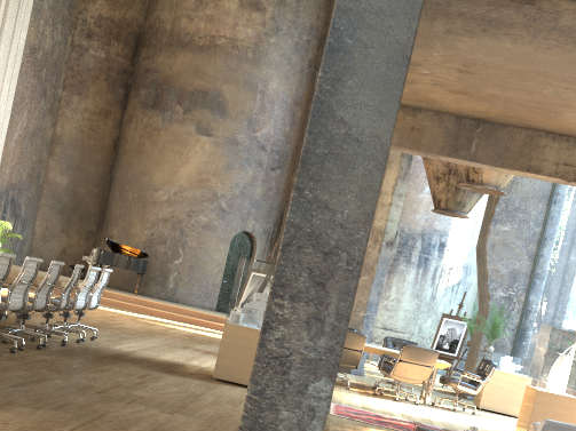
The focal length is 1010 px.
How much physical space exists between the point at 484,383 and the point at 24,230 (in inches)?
584

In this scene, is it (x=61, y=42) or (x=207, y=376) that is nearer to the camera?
(x=207, y=376)

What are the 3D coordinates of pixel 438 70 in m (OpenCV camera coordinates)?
(1.55, -1.50, 11.08)

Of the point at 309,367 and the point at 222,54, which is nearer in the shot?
the point at 309,367

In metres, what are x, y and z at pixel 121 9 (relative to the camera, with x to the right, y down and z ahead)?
(-4.58, -5.61, 28.32)

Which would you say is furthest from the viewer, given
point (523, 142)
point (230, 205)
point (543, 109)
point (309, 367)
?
point (230, 205)

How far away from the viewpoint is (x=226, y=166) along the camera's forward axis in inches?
1062

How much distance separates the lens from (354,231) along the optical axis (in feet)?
17.6

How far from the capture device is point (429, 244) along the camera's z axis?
87.0 feet

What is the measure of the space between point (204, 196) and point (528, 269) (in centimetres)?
1018

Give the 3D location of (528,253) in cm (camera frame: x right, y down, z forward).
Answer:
(445, 74, 1932)

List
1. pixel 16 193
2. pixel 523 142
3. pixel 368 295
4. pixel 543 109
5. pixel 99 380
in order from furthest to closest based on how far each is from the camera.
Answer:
1. pixel 16 193
2. pixel 368 295
3. pixel 523 142
4. pixel 543 109
5. pixel 99 380

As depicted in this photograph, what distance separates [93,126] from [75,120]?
576 mm

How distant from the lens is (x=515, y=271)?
19293mm

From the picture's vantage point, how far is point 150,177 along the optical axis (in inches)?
1067

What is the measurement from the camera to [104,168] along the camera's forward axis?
28474 mm

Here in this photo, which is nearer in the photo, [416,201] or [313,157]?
[313,157]

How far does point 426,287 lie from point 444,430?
54.9 ft

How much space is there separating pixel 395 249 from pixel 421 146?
44.1ft

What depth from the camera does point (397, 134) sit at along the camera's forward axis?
13.1 meters

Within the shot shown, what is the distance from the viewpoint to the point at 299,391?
5.31 meters

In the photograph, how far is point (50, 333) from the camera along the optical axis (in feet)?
41.7

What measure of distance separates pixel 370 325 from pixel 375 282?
2.63 feet
